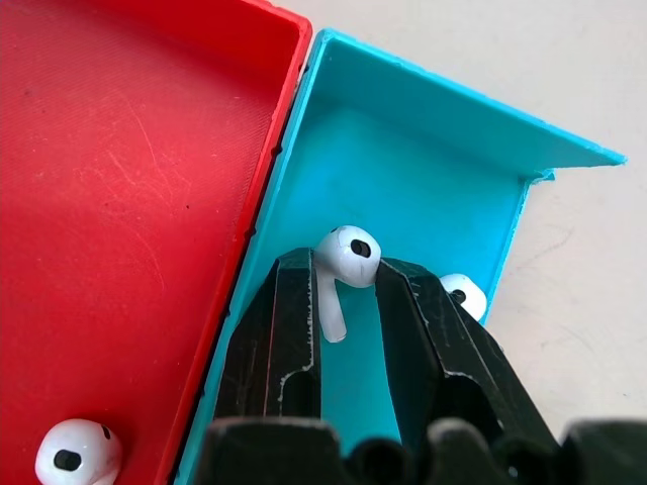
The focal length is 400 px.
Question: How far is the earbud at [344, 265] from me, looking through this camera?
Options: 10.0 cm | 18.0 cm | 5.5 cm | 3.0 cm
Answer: 10.0 cm

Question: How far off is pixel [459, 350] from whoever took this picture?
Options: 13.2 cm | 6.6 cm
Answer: 6.6 cm

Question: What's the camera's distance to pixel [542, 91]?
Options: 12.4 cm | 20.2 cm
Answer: 12.4 cm

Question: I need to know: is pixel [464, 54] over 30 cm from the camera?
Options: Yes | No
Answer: No

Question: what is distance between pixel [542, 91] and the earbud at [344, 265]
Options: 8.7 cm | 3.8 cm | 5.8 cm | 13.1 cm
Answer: 8.7 cm

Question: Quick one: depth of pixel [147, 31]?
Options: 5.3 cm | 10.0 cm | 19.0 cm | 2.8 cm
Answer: 10.0 cm

